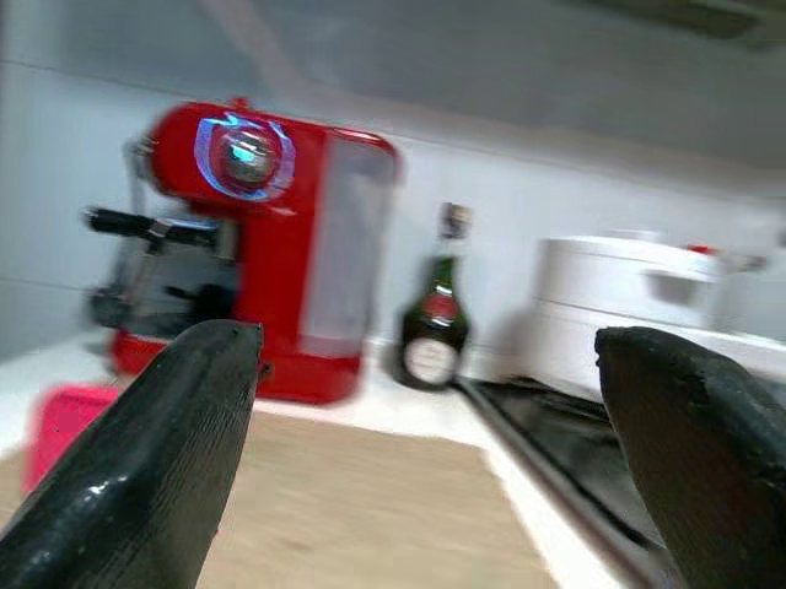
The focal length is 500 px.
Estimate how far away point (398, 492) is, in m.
0.344
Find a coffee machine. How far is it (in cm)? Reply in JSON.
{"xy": [287, 195], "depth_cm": 47.8}
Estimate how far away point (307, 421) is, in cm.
45.5
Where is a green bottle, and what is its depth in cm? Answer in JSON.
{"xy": [435, 325], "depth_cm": 62.7}
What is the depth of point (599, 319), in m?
0.515
